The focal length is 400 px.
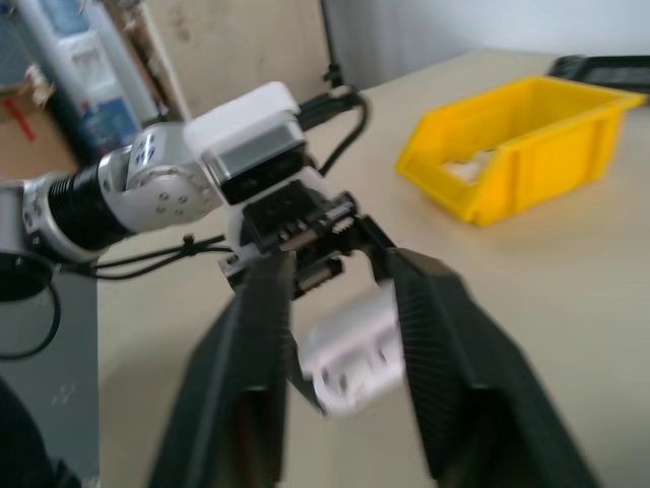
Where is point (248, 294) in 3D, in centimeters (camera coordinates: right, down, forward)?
(-1.4, 1.0, 7.9)

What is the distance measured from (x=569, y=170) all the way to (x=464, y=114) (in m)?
0.117

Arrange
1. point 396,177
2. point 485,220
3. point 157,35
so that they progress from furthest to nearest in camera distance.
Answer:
1. point 157,35
2. point 396,177
3. point 485,220

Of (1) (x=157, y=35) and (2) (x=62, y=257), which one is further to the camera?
(1) (x=157, y=35)

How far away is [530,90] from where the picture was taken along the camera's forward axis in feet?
1.394

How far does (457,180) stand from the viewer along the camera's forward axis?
0.353 meters

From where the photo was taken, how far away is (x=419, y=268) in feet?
0.268

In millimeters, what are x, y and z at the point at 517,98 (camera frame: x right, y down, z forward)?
(210, -154, 424)

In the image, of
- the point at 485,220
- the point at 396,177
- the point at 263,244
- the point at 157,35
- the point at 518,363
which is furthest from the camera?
the point at 157,35

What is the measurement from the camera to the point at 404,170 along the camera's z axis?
1.377ft

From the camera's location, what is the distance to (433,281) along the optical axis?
76mm

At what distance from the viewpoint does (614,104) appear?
1.080 ft

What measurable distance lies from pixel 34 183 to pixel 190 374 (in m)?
0.279

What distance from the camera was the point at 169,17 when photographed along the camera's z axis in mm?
948

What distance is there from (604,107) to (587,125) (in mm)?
22

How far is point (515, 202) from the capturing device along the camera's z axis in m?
0.348

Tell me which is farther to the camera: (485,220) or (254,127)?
(485,220)

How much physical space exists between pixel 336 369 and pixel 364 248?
0.260ft

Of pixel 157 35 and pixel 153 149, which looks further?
pixel 157 35

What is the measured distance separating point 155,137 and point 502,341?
24.5 cm

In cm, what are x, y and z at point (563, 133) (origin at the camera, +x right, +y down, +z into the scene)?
(19.5, -8.8, 32.0)

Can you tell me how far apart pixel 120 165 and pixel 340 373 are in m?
0.203

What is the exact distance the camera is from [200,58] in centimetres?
102.7
